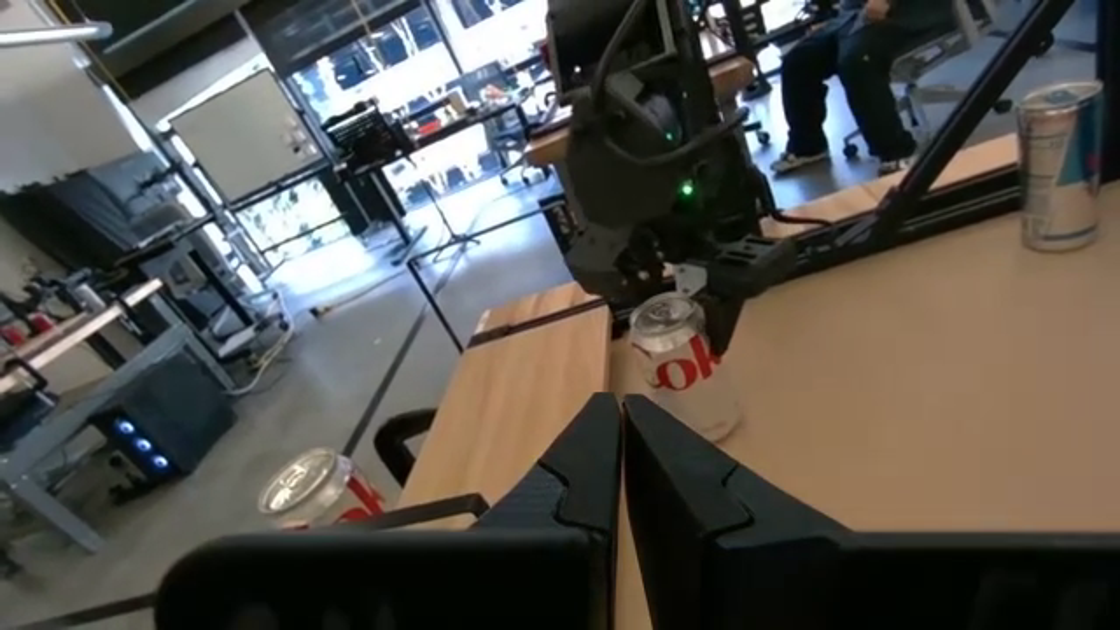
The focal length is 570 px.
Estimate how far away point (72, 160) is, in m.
3.281
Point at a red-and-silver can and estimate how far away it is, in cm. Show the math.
Position in the image: (686, 377)
Edges: (649, 383), (716, 357)
Size in pixels = √((716 − 649)² + (383 − 357)²) = 72 px
Real size ≈ 5.6 cm
Depth = focal length × real size ÷ size in pixels = 570 × 5.6 ÷ 72 = 44.3 cm
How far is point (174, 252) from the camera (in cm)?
331.1
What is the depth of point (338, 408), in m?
2.576
